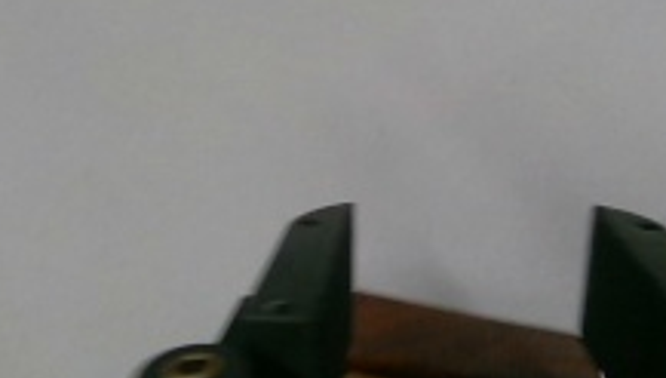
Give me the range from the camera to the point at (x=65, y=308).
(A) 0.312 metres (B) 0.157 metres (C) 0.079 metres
(B)
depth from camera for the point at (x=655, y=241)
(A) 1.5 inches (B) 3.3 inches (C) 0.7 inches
(B)
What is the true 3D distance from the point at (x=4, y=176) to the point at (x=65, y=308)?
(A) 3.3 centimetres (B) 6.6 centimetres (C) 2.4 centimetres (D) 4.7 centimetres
(D)
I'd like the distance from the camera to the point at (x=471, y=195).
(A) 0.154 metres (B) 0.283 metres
(A)
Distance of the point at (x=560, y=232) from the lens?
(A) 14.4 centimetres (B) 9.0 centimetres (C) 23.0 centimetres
(A)
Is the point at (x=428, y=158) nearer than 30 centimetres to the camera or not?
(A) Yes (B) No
(A)
